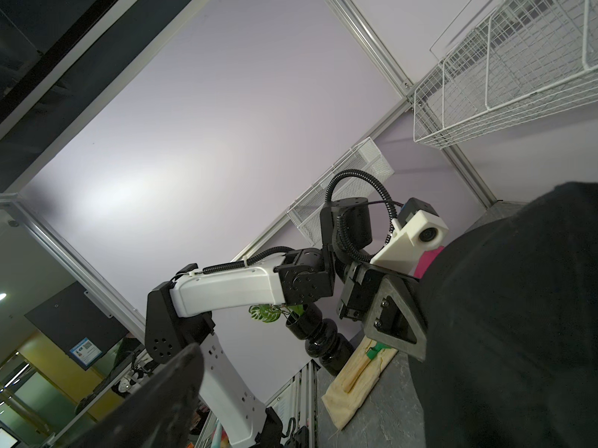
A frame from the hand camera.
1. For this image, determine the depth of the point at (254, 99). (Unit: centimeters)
around 72.9 centimeters
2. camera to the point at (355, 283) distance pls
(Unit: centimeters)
around 26.6 centimeters
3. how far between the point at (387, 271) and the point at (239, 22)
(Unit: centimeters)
around 77.3 centimeters
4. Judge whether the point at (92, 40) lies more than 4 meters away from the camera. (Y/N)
N
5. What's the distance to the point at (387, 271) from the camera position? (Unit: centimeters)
around 25.2 centimeters
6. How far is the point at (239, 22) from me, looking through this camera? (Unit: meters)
around 0.707 meters
